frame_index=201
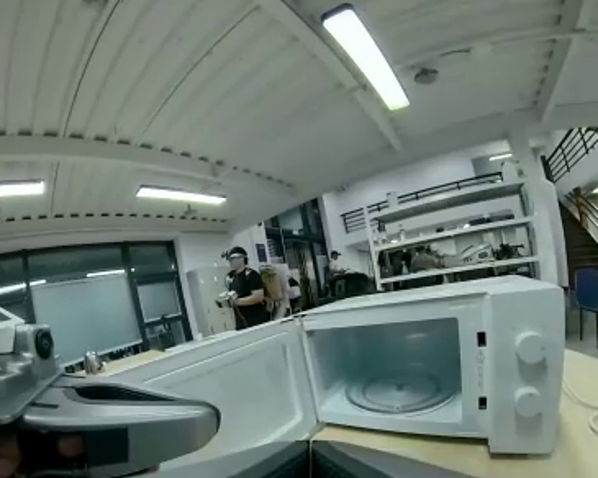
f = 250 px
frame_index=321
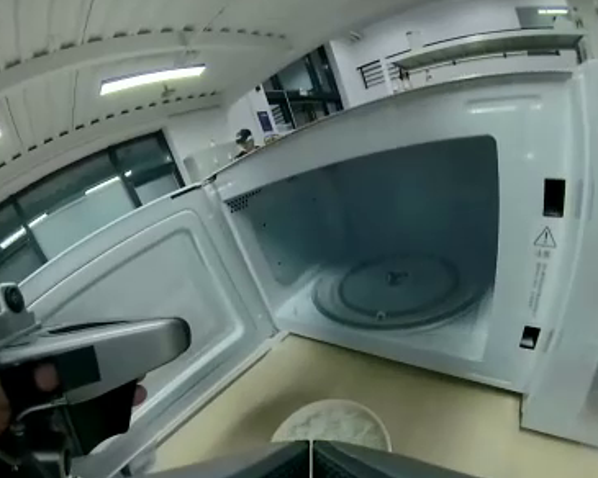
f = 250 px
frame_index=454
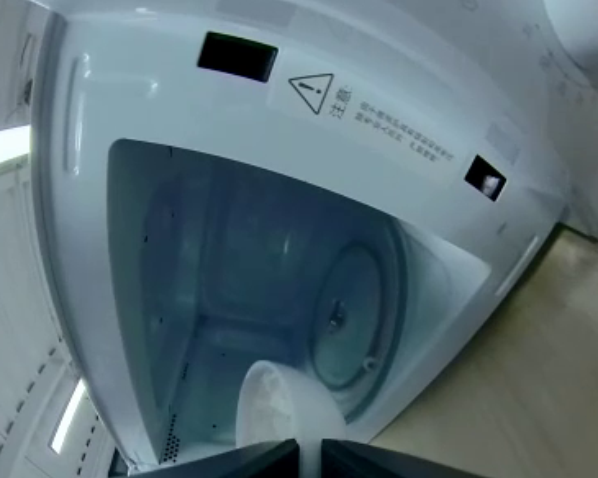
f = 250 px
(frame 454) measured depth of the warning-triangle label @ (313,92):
8 centimeters
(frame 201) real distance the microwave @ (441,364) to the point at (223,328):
429 centimeters
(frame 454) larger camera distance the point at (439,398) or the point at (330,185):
The point at (439,398)
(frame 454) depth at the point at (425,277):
17 centimeters
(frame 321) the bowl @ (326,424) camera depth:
16 centimeters
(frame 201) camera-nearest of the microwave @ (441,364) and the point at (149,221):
The microwave @ (441,364)
